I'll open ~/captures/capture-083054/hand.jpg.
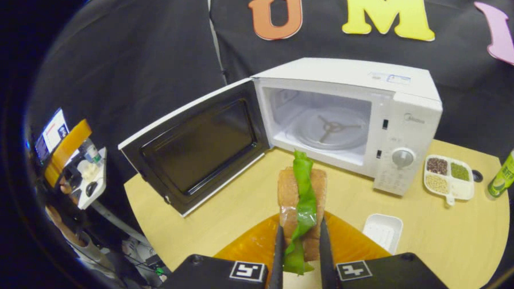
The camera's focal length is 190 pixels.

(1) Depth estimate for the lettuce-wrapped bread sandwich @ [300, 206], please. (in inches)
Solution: 4.5
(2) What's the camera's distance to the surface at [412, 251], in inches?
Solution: 7.3
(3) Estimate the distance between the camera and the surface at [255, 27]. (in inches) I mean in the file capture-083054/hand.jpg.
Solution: 27.6
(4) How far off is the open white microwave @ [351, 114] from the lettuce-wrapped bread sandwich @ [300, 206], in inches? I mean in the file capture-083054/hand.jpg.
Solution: 22.3
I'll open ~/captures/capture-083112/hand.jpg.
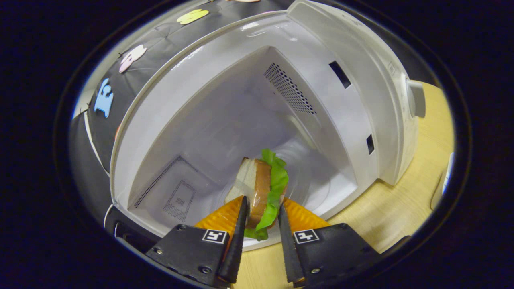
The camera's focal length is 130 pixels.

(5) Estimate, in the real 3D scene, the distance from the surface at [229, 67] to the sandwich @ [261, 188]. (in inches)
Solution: 4.4
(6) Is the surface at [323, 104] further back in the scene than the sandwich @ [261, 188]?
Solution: No
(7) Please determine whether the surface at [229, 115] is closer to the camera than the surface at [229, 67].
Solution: No
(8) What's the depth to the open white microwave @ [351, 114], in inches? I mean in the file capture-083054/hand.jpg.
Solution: 22.4
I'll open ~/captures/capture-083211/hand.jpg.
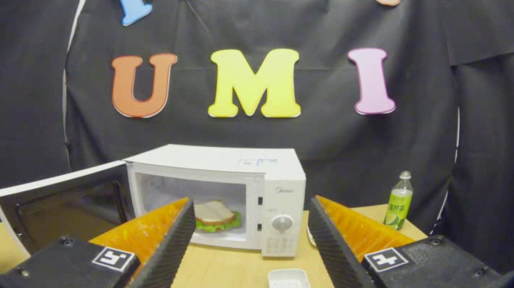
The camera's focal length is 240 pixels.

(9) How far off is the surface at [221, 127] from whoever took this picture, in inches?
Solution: 34.2
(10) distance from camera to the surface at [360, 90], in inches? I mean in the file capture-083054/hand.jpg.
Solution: 10.5
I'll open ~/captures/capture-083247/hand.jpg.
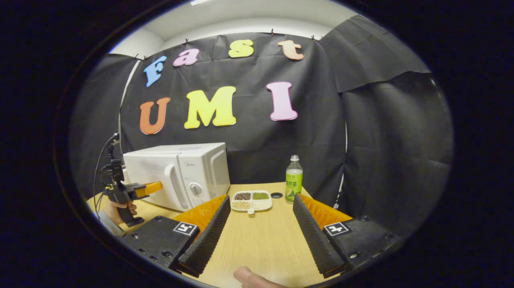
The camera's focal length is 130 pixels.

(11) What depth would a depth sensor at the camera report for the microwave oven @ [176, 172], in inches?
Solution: 12.9
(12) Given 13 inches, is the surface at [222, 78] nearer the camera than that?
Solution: No
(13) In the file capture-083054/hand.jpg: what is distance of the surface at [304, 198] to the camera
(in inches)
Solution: 4.6
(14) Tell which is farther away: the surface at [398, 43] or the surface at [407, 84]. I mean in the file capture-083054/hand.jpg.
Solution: surface at [398, 43]
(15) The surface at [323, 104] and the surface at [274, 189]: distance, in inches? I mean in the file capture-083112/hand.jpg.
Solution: 3.7
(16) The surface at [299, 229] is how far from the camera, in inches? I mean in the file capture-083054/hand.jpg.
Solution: 4.1
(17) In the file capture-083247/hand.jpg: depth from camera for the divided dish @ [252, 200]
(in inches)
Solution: 19.1
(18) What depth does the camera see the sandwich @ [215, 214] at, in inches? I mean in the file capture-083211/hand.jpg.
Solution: 22.8
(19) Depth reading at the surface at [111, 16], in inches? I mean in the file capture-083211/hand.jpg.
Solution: 27.9
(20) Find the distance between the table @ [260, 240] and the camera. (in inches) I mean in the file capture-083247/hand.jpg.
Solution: 10.1
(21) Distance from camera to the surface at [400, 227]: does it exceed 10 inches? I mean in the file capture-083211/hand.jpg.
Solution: Yes
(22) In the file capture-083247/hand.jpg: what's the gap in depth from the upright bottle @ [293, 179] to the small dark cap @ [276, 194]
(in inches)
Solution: 4.0
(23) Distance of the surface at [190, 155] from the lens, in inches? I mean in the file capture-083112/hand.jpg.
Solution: 12.0
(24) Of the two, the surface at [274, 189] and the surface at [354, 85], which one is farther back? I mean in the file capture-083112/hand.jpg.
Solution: surface at [274, 189]
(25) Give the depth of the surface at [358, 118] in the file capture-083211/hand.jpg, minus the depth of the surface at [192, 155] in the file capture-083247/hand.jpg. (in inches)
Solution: 18.7
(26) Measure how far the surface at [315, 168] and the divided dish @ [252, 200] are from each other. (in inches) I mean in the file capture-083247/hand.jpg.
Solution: 19.0
